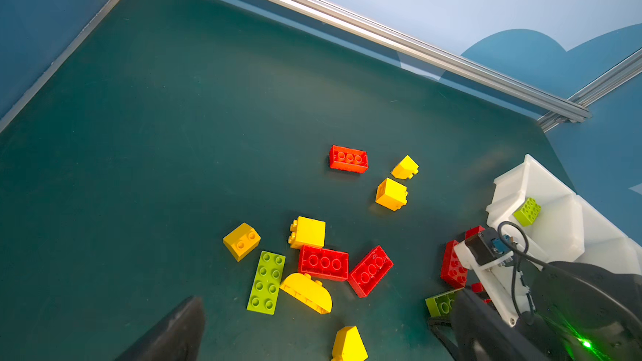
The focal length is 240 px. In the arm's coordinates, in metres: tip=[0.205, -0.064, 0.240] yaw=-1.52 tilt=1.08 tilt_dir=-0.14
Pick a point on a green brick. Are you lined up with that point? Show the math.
Green brick: pixel (270, 268)
Going straight down, the gripper lands at: (253, 324)
Gap right in the picture ≈ 0.011 m
Gap up in the picture ≈ 0.054 m
Picture right, in the arm's axes = (cos(yaw), sin(yaw)) = (cos(-1.52), sin(-1.52)) = (0.051, -0.999)
Picture up, in the arm's axes = (-sin(yaw), cos(yaw)) = (0.999, 0.051)
Move = gap right × picture right + gap up × picture up = 0.011 × (0.051, -0.999) + 0.054 × (0.999, 0.051) = (0.055, -0.008) m
Goal = tip + move = (0.205, -0.064) + (0.055, -0.008) = (0.260, -0.072) m
Distance to move = √(0.055² + (-0.008)²) = 0.056 m
Lined up (within 0.02 m)? 0.056 ≥ 0.02, so no
